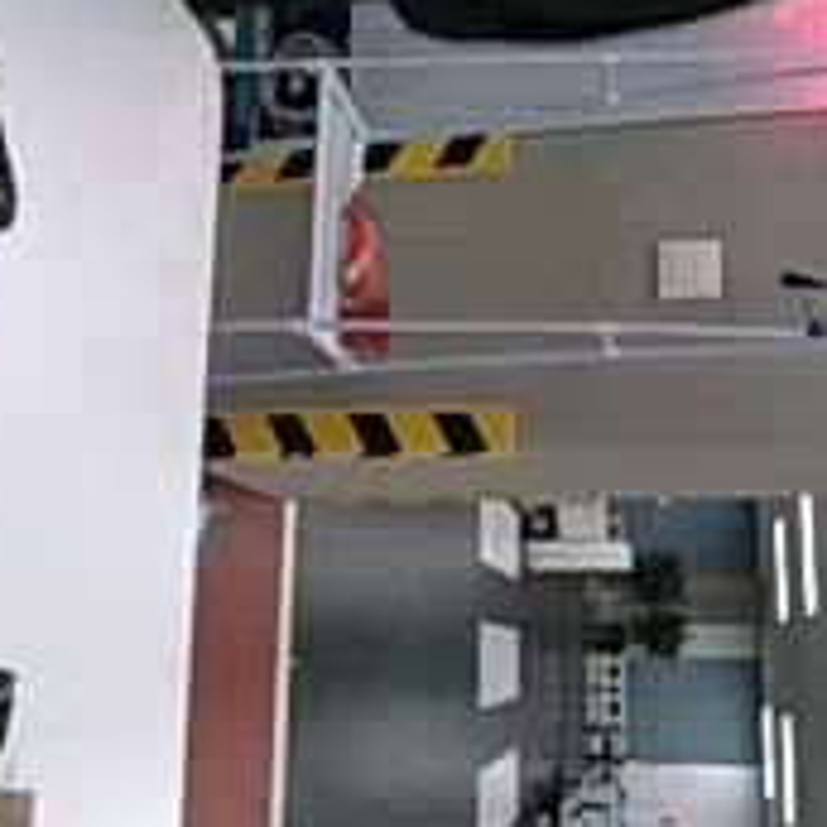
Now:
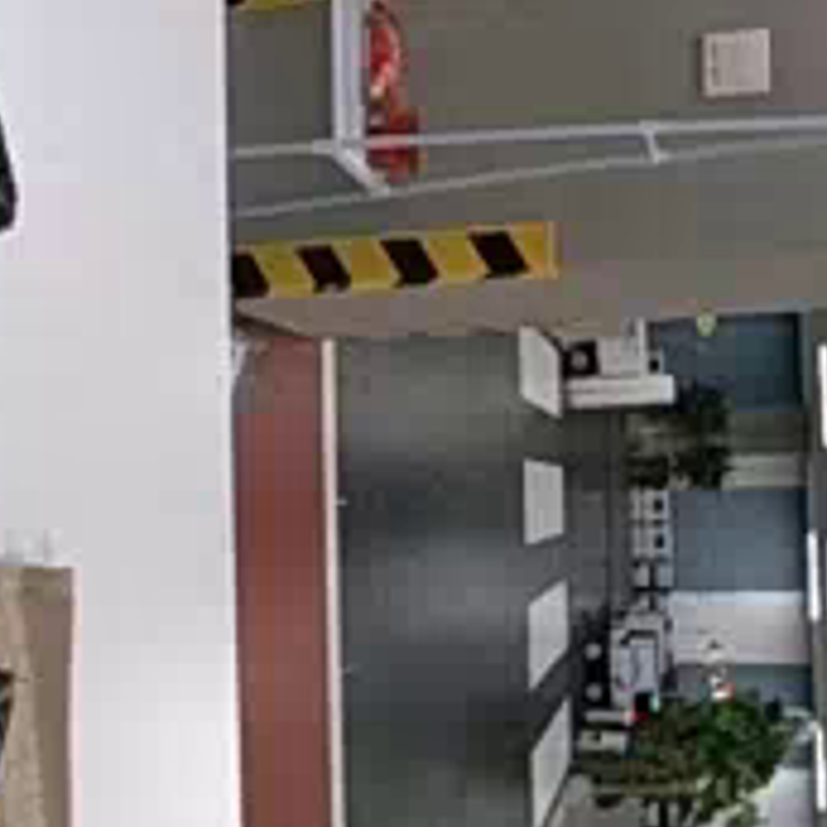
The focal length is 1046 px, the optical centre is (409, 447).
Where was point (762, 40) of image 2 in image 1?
[713, 251]
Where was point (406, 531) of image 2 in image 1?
[359, 691]
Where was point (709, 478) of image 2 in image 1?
[665, 646]
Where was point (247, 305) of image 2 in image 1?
[213, 465]
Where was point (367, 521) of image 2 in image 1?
[320, 677]
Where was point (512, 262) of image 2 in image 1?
[472, 441]
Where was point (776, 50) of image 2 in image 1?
[726, 261]
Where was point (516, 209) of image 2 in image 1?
[479, 392]
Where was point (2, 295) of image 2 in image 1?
out of view
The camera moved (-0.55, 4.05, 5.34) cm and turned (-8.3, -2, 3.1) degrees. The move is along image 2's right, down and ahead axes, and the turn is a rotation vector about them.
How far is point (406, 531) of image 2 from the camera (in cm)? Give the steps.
Same point in image 1: (359, 691)
Lens distortion: small
With the camera's turn undone = (359, 691) rotated by (8.3, 2, -3.1) degrees = (405, 537)
Disparity in y = 537 − 531 = 6 px, too small to triangulate
Estimated depth ≈ 403.6 cm
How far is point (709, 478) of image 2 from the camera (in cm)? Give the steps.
Same point in image 1: (665, 646)
Lens distortion: small
With the camera's turn undone = (665, 646) rotated by (8.3, 2, -3.1) degrees = (706, 478)
Disparity in x = 706 − 709 = -3 px, too small to triangulate
Estimated depth ≈ 1261.5 cm
